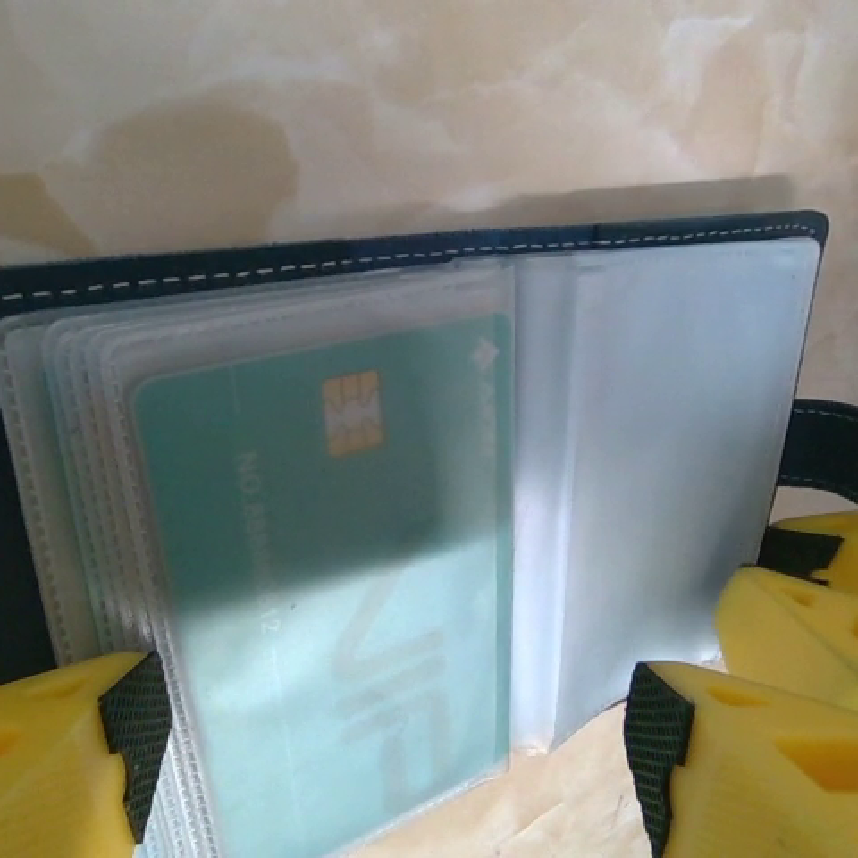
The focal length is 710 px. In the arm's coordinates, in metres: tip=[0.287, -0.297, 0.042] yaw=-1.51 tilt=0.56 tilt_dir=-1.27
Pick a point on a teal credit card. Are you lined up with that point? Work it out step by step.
Teal credit card: pixel (329, 481)
Spot straight below the gripper: (349, 638)
Offset right in the picture ≈ -0.002 m
Offset up in the picture ≈ 0.026 m
Picture right, in the arm's axes = (cos(yaw), sin(yaw)) = (cos(-1.51), sin(-1.51)) = (0.061, -0.998)
Picture up, in the arm's axes = (-sin(yaw), cos(yaw)) = (0.998, 0.061)
Move = offset right × picture right + offset up × picture up = -0.002 × (0.061, -0.998) + 0.026 × (0.998, 0.061) = (0.026, 0.004) m
Target = tip + move = (0.287, -0.297) + (0.026, 0.004) = (0.313, -0.293) m
Distance to move = √(0.026² + 0.004²) = 0.026 m
Lined up (within 0.02 m)? 0.026 ≥ 0.02, so no
